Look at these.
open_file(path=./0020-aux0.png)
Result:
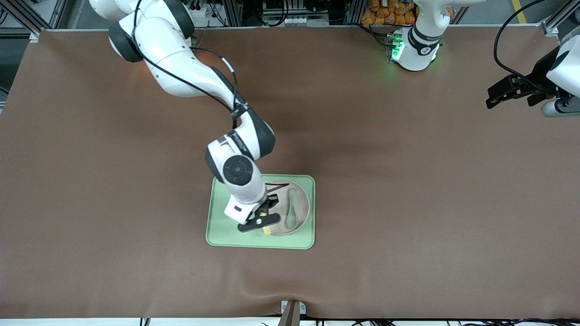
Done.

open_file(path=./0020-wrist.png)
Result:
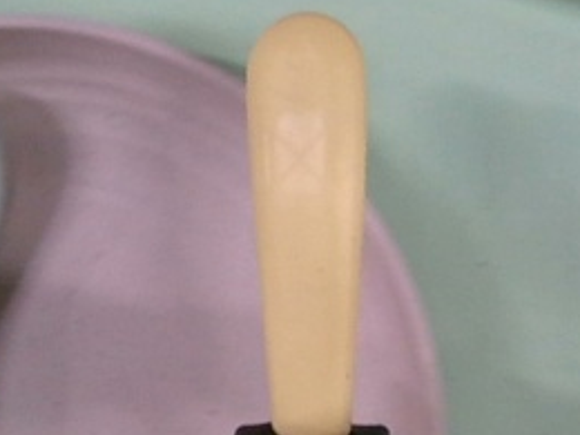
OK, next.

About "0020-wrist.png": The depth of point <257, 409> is 22.7 cm.
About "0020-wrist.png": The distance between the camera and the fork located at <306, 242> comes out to 13.6 cm.
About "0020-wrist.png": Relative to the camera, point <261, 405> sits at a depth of 22.7 cm.
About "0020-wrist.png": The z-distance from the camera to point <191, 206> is 22.1 cm.
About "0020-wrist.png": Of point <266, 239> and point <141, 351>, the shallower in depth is point <266, 239>.
